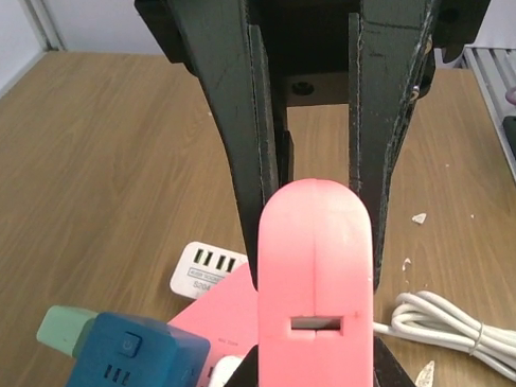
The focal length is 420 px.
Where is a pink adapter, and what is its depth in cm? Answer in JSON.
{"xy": [315, 253], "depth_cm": 6.0}
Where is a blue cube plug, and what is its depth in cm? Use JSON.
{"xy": [134, 377], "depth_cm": 24.6}
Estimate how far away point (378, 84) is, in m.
0.090
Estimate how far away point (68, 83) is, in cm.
62.5
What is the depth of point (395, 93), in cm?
9.0
